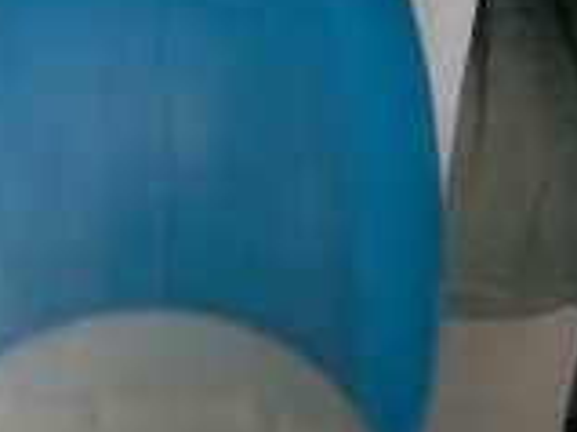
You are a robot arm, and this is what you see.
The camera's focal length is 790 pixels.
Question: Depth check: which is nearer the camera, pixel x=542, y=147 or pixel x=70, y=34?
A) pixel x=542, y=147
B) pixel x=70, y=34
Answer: B)

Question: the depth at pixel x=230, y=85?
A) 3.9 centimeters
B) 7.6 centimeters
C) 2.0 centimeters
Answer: B)

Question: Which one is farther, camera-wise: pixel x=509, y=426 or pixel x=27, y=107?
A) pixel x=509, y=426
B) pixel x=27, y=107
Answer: A)

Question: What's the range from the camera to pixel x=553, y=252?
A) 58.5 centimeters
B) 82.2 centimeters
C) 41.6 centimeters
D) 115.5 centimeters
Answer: C)

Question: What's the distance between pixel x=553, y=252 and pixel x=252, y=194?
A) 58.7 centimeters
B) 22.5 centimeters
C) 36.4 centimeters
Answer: C)

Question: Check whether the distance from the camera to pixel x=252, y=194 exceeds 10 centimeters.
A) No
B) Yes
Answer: A)

